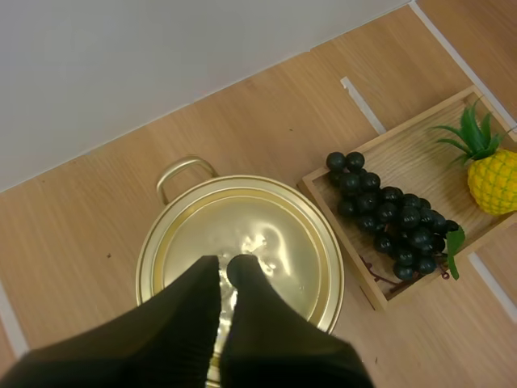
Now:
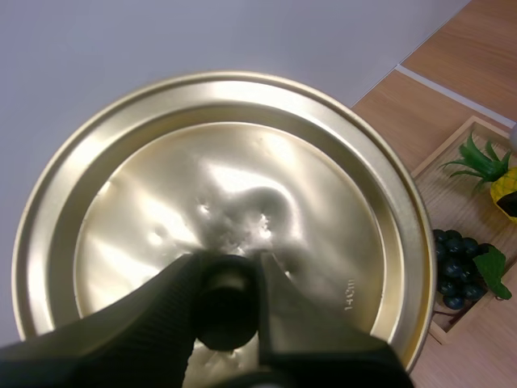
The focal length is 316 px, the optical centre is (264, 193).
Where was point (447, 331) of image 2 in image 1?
[388, 299]
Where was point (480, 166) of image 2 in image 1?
[472, 139]
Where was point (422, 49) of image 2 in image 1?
out of view
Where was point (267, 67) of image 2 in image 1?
out of view
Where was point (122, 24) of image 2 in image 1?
out of view
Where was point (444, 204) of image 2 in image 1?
[418, 169]
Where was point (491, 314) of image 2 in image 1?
[428, 288]
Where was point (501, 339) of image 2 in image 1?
[429, 314]
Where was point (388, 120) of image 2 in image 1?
[386, 61]
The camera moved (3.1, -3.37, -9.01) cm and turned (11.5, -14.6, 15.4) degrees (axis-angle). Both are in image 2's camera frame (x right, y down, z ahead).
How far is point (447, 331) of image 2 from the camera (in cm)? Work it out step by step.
In image 1: (388, 299)
Lens distortion: small
With the camera's turn undone = (388, 299) rotated by (-11.5, 14.6, -15.4) degrees = (553, 340)
Parallax in x = 553 - 447 = 106 px
Pixels from centre = 553 - 264 = 289 px
Depth = (focal length * move right - pixels from centre * move ahead) / parallax = (316 * 3.1 - 289 * (-9.01)) / 106 = (979.6 - (-2603.89)) / 106 = 3583.49 / 106 = 33.8 cm
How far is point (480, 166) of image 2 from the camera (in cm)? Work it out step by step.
In image 1: (472, 139)
Lens distortion: small
With the camera's turn undone = (472, 139) rotated by (-11.5, 14.6, -15.4) degrees = (582, 122)
Parallax in x = 582 - 480 = 102 px
Pixels from centre = 582 - 264 = 318 px
Depth = (focal length * move right - pixels from centre * move ahead) / parallax = (316 * 3.1 - 318 * (-9.01)) / 102 = (979.6 - (-2865.18)) / 102 = 3844.78 / 102 = 37.7 cm
